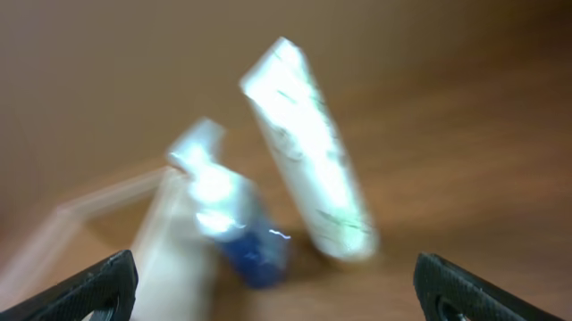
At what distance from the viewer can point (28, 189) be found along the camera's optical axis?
749 millimetres

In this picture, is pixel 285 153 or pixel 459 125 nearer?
pixel 285 153

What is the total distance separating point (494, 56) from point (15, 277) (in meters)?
0.748

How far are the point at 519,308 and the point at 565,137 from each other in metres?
0.362

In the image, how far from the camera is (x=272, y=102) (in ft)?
0.642

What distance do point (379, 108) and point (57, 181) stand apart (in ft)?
2.602

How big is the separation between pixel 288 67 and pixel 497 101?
0.355 m

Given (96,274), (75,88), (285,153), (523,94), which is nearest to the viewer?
(96,274)

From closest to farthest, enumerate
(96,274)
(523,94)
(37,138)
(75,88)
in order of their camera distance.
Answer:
(96,274)
(523,94)
(75,88)
(37,138)

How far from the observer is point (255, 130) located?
610 mm

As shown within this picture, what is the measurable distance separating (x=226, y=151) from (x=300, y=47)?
249 mm

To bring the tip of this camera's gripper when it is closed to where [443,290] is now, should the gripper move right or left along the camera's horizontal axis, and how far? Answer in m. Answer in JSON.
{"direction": "right", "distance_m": 0.046}

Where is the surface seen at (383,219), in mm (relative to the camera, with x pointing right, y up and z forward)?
(110, -66, 316)

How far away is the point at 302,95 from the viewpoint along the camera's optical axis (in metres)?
0.205

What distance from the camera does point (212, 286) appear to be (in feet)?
1.088

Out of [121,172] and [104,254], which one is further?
[121,172]

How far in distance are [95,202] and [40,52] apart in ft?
1.245

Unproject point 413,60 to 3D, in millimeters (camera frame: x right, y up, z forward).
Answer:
(258, 197, 572)

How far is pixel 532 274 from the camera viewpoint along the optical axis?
22.5 centimetres

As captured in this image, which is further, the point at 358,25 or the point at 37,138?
the point at 37,138

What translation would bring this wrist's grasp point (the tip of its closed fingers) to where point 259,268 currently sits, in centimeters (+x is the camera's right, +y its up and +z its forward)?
(-2.4, -7.5, 19.5)

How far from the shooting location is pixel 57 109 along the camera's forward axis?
2.052ft

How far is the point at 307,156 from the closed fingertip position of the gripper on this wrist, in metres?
0.125

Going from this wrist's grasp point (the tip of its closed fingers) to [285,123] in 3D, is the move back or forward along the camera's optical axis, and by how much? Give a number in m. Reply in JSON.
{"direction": "forward", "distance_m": 0.106}

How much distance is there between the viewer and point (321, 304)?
0.883 ft

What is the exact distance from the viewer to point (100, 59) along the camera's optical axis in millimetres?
567

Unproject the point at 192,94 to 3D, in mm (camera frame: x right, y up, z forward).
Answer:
(-190, 137, 607)
